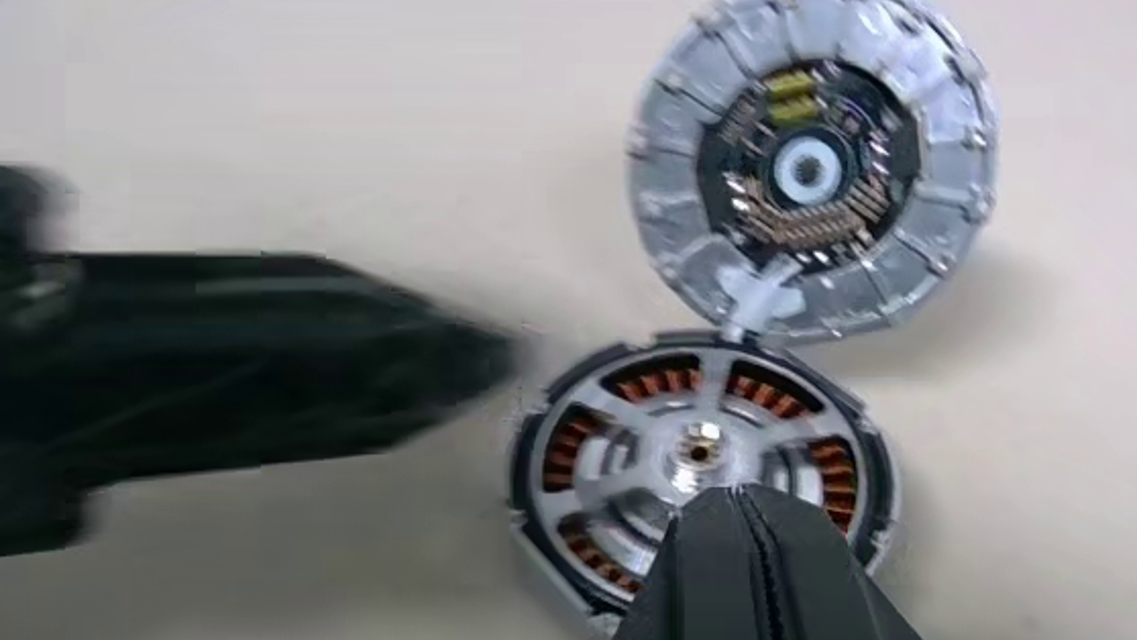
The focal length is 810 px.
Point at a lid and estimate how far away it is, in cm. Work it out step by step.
Location: (811, 137)
Edges: (632, 203), (995, 116)
Apparent span = √((995 − 632)² + (203 − 116)²) = 373 px
True span ≈ 8.8 cm
Distance = focal length × true span ÷ apparent span = 810 × 8.8 ÷ 373 = 19.1 cm
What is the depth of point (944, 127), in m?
0.19
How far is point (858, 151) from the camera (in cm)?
19.7
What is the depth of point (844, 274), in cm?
20.3
